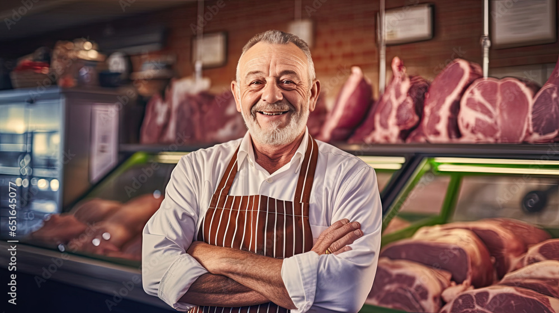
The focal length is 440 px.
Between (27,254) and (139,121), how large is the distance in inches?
51.2

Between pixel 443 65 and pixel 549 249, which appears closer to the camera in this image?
pixel 549 249

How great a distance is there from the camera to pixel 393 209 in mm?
1938

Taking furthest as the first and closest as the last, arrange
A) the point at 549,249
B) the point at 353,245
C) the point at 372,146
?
the point at 372,146, the point at 549,249, the point at 353,245

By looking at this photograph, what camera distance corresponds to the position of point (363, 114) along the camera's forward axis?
2.39m

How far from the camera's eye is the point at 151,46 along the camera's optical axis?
12.6 ft

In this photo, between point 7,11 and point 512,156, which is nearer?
point 512,156

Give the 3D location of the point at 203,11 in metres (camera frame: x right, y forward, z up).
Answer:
(-0.62, 3.64, 1.20)

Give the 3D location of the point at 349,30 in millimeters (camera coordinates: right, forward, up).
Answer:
(459, 2910, 832)

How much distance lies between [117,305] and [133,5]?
2695mm

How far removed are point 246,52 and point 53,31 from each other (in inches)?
131

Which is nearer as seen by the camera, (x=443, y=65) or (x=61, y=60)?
(x=443, y=65)

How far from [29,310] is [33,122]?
1337 millimetres

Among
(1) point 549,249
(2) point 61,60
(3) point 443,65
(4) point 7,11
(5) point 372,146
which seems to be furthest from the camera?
(4) point 7,11

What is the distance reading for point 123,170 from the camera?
2.98 metres

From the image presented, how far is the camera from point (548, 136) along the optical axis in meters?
1.76

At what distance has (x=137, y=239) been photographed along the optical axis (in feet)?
8.08

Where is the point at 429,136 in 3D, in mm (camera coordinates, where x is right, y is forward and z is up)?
(700, 2057, 95)

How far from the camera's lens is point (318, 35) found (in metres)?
3.04

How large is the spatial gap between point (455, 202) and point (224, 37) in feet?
7.45

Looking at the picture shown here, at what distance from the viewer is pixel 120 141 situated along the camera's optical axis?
10.7 feet

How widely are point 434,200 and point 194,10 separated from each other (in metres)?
2.57

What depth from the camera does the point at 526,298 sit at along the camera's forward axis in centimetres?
155
